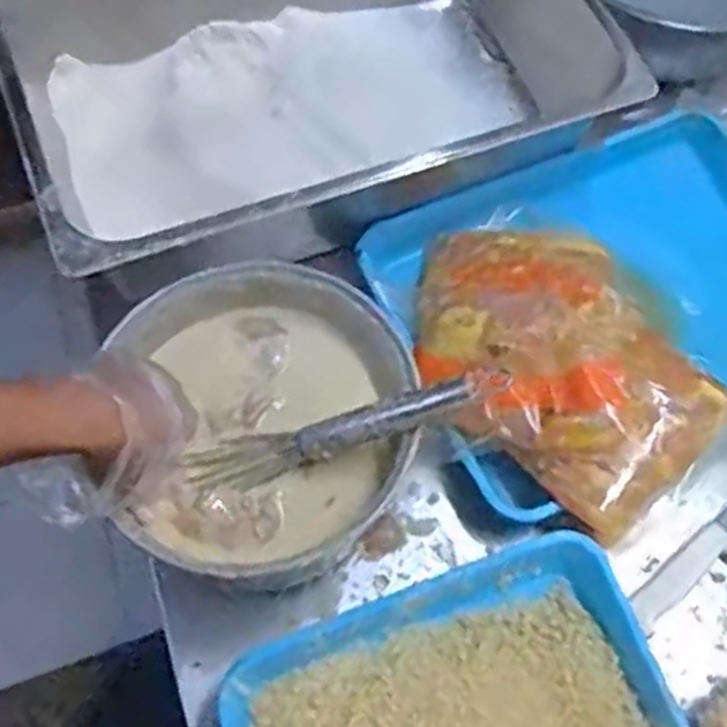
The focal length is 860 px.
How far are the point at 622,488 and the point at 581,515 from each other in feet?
0.129

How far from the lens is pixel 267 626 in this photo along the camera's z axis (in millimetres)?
676

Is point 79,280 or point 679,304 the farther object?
point 679,304

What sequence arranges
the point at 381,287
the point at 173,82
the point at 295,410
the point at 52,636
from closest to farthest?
1. the point at 52,636
2. the point at 295,410
3. the point at 381,287
4. the point at 173,82

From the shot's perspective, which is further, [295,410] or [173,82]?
[173,82]

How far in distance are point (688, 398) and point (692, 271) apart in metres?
0.182

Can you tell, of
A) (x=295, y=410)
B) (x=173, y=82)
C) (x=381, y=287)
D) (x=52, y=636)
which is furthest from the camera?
(x=173, y=82)

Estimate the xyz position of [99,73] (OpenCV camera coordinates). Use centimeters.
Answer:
(-25.8, -28.5, 83.7)

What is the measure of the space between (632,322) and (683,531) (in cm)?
17.8

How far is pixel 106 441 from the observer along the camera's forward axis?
52.7 cm

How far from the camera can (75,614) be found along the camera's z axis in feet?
2.007

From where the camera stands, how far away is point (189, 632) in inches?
25.72

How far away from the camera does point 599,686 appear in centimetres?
64.4

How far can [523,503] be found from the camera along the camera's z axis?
690mm

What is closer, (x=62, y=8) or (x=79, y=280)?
(x=79, y=280)

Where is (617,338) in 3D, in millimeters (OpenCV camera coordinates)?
(216, -21, 713)

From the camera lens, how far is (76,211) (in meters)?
0.848

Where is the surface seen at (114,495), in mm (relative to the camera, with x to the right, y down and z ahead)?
(-150, 79, 542)

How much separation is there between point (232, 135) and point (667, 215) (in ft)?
1.461

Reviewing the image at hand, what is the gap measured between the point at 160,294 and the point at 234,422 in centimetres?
11.2

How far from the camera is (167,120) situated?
858 millimetres

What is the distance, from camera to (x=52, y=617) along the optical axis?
60.3 cm

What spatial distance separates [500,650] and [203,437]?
0.904 feet
